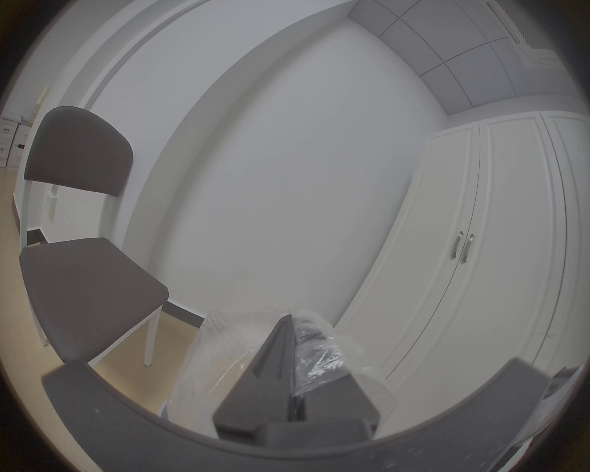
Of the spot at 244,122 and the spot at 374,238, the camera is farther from the spot at 374,238.
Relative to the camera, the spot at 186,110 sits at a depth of 0.396 m.
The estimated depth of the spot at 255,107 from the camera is 0.689 m.
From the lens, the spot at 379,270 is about 0.727 m away.
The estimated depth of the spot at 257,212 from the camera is 0.793 m.
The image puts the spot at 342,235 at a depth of 0.937 m.
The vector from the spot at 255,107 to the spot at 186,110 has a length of 0.421 m.
